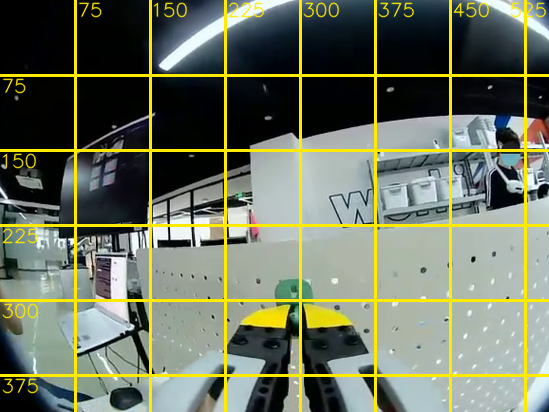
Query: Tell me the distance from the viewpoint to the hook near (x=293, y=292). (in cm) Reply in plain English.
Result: It's about 12 centimetres away.
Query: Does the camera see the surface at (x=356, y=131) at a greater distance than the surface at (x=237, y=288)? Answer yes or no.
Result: Yes.
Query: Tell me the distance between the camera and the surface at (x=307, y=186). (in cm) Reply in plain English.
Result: Close to 277 centimetres.
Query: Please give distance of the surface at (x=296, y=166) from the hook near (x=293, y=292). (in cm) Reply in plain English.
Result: Estimated: 270 centimetres.
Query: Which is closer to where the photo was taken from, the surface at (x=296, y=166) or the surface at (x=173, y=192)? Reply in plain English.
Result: It's the surface at (x=296, y=166).
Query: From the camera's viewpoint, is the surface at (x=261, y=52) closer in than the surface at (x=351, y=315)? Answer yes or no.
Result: No.
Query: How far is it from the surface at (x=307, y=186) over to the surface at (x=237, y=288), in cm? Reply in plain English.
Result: Looks like 264 centimetres.
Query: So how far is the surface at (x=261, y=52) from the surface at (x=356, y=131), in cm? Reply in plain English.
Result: About 165 centimetres apart.
